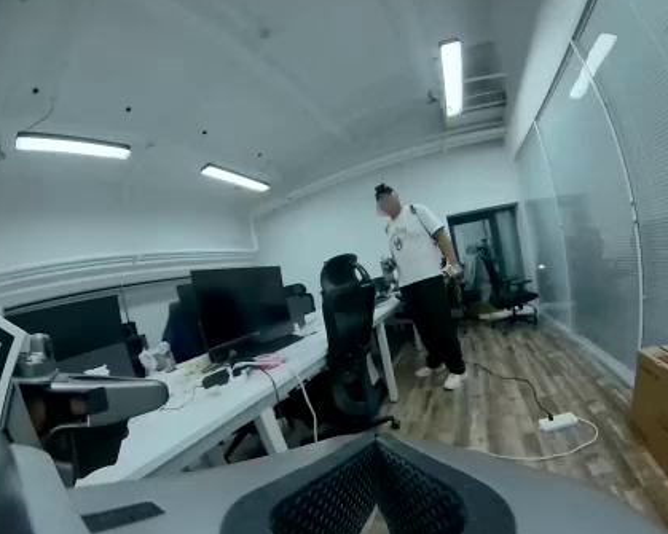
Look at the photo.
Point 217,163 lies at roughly 3655 millimeters from the camera.
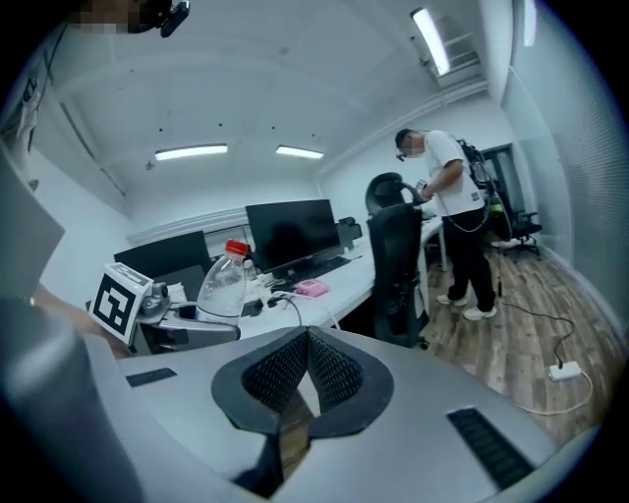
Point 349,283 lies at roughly 594 millimeters from the camera.
